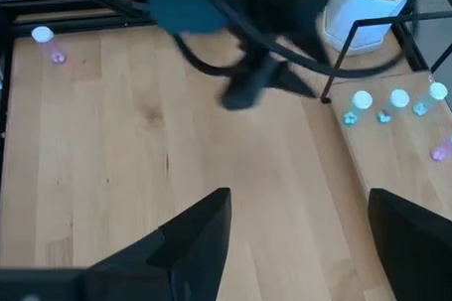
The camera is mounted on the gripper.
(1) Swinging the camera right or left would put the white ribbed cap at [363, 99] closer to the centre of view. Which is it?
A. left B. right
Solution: B. right
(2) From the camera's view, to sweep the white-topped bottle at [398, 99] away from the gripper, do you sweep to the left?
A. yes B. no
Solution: B. no
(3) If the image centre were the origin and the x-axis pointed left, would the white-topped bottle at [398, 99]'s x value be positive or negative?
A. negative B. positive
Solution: A. negative
